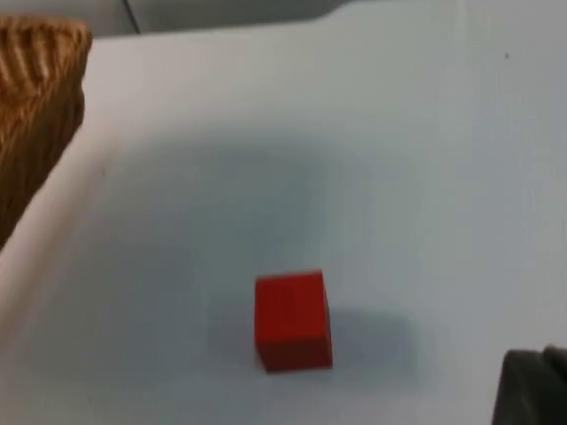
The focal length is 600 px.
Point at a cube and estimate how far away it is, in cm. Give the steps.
Location: (292, 320)
Opposite edges: (287, 274), (294, 370)
Apparent span = sqrt((294 - 287)^2 + (370 - 274)^2) = 96 px
Actual span: about 7.0 cm
Distance = focal length * actual span / apparent span = 600 * 7.0 / 96 = 43.8 cm
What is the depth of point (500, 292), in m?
0.454
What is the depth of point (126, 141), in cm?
61.6
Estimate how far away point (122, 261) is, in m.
0.522
